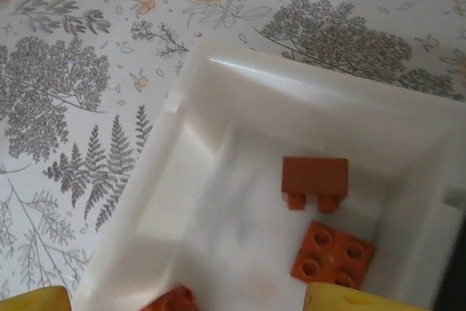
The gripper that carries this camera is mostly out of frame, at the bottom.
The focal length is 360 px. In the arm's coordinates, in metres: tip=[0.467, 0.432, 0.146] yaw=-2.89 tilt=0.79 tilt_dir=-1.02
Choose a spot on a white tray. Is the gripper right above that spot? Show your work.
White tray: pixel (203, 221)
Going straight down, the gripper lands at: (245, 289)
Gap right in the image ≈ -0.023 m
Gap up in the image ≈ 0.040 m
Image right, in the arm's axes = (cos(yaw), sin(yaw)) = (cos(-2.89), sin(-2.89)) = (-0.969, -0.249)
Image up, in the arm's axes = (-sin(yaw), cos(yaw)) = (0.249, -0.969)
Move = gap right * image right + gap up * image up = -0.023 * (-0.969, -0.249) + 0.040 * (0.249, -0.969) = (0.032, -0.033) m
Target = tip + move = (0.467, 0.432) + (0.032, -0.033) = (0.499, 0.399) m
Length of the move = sqrt(0.032^2 + (-0.033)^2) = 0.046 m
Lined up (within 0.02 m)? 0.046 >= 0.02, so no
